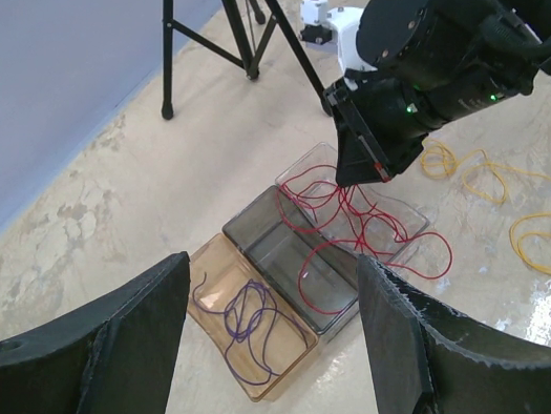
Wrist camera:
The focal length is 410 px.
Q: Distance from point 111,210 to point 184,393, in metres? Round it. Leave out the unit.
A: 0.27
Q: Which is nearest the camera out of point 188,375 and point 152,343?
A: point 152,343
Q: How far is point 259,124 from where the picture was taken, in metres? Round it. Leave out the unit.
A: 0.61
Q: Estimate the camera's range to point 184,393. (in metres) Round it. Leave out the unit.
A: 0.44
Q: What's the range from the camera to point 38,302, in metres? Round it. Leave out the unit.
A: 0.54
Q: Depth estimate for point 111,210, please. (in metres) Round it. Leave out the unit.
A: 0.59
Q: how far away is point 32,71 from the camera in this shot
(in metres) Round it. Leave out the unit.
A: 0.59
